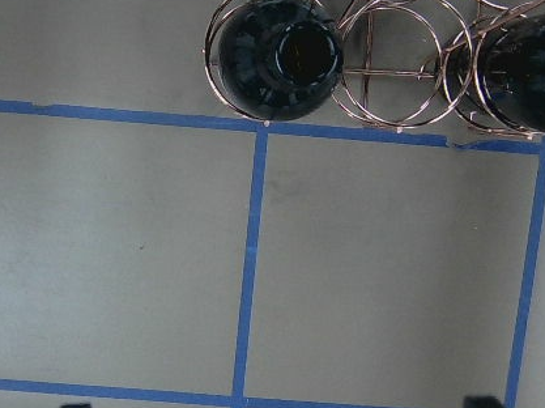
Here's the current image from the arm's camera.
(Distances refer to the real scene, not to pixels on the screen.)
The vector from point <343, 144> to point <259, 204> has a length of 0.085 metres.
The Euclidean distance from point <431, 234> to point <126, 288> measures 0.263 metres.
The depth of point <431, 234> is 0.520 metres.
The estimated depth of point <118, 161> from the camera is 0.493 metres.
